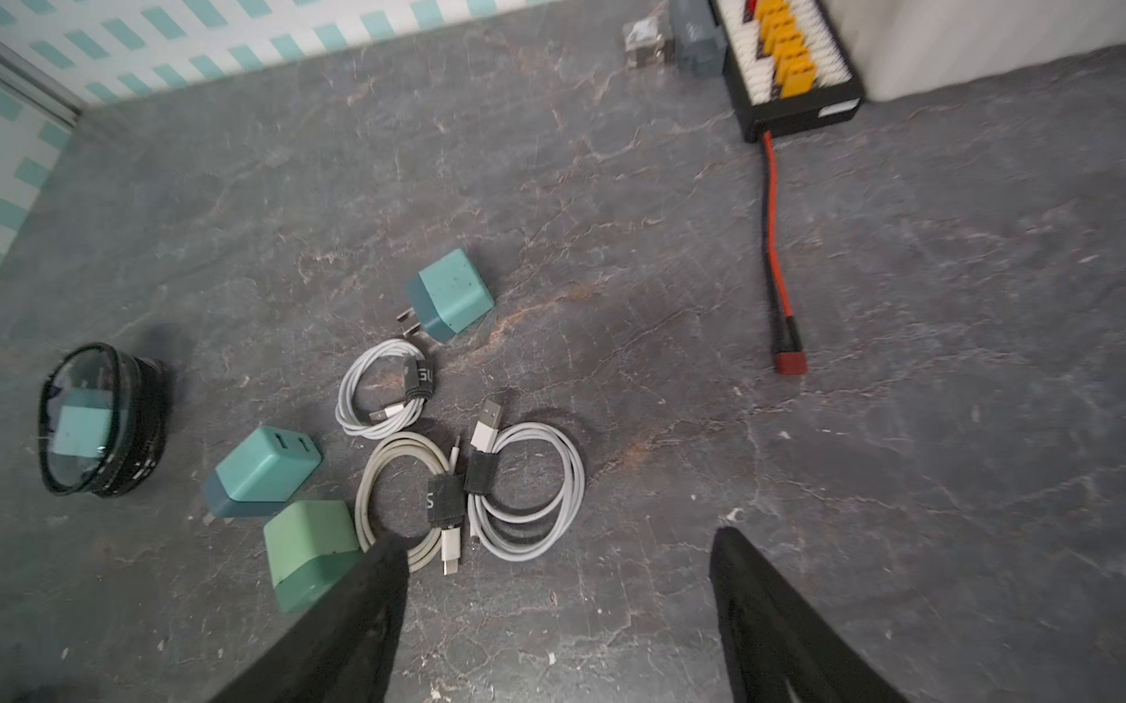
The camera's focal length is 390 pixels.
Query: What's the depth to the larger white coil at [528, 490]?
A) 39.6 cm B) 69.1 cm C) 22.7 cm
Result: C) 22.7 cm
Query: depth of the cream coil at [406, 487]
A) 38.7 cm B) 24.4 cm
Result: B) 24.4 cm
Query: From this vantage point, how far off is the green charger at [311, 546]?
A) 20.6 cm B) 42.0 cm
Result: A) 20.6 cm
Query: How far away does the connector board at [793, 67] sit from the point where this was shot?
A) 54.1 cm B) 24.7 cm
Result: B) 24.7 cm
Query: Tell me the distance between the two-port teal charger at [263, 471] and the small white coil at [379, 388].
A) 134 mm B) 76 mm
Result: B) 76 mm
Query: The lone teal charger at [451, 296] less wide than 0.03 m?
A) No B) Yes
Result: A) No
